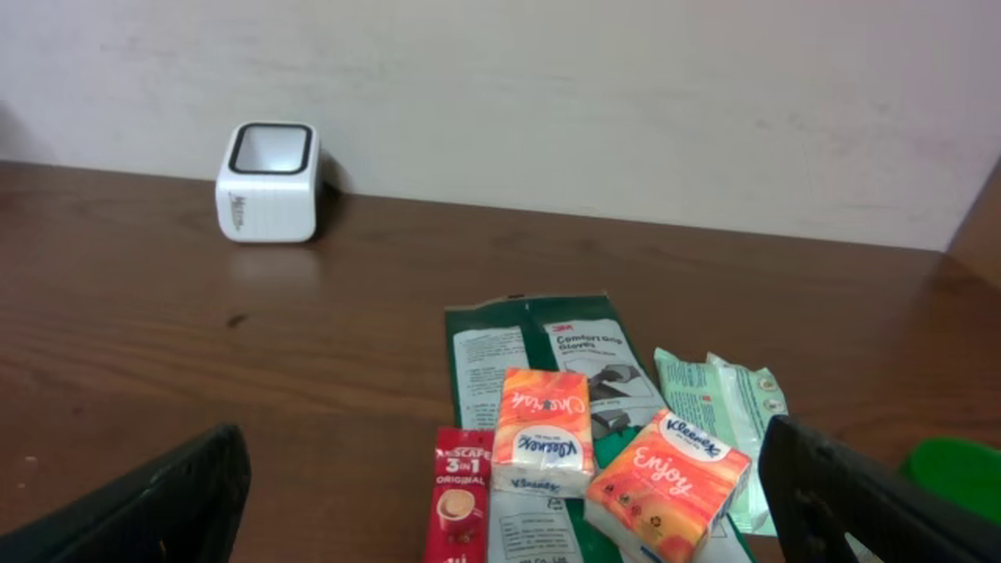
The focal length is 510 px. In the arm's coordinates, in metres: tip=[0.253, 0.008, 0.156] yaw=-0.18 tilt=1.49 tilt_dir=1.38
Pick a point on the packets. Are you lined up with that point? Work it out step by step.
Packets: at (540, 419)
Where the gripper would land, going straight down: below the picture
Offset right in the picture ≈ 0.031 m
Offset up in the picture ≈ 0.138 m
Picture right, in the arm's axes = (cos(yaw), sin(yaw)) = (cos(-0.18), sin(-0.18)) = (0.984, -0.179)
Picture up, in the arm's axes = (-sin(yaw), cos(yaw)) = (0.179, 0.984)
Move = offset right × picture right + offset up × picture up = 0.031 × (0.984, -0.179) + 0.138 × (0.179, 0.984) = (0.055, 0.130) m
Target = tip + move = (0.253, 0.008) + (0.055, 0.130) = (0.308, 0.138) m
Distance to move = √(0.055² + 0.130²) = 0.141 m
Lined up (within 0.02 m)? 0.141 ≥ 0.02, so no
